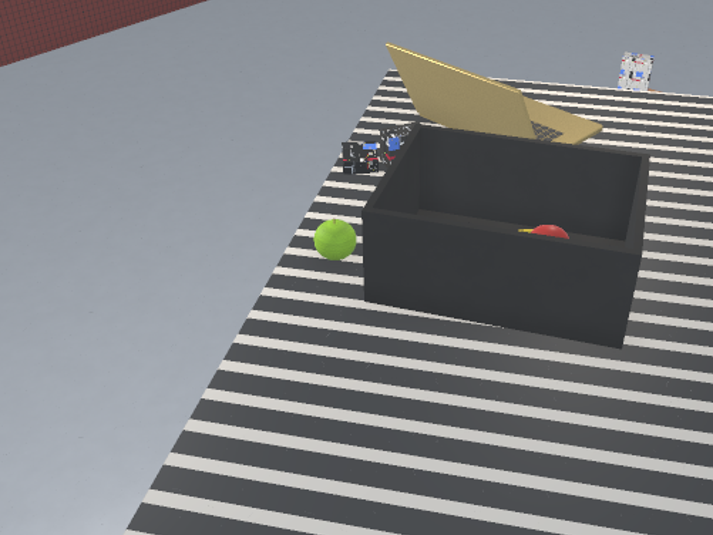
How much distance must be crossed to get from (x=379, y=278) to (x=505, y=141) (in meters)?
0.338

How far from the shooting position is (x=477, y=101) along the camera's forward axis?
5.197ft

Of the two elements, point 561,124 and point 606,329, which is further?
point 561,124

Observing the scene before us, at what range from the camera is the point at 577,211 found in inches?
54.77

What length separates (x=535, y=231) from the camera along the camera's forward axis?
123.0 centimetres

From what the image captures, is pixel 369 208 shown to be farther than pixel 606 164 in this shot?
No

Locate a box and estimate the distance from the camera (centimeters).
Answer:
(360, 157), 161.3 centimeters

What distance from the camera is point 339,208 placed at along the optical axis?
59.51 inches

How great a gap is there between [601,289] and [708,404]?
0.210 metres

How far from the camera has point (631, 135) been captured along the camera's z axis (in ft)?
5.645

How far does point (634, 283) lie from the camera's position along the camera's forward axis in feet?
3.618

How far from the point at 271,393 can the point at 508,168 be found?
0.577 m

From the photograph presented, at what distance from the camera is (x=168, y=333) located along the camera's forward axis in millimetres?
2559

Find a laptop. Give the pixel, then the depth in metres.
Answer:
(483, 103), 1.573 metres

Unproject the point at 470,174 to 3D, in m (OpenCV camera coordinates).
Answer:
(0.202, -0.165, 1.419)

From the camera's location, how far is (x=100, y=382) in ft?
7.855

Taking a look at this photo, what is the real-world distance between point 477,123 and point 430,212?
0.287 m

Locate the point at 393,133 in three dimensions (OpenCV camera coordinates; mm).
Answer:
(74, -268, 1600)

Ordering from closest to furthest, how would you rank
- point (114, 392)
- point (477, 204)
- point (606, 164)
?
point (606, 164) < point (477, 204) < point (114, 392)
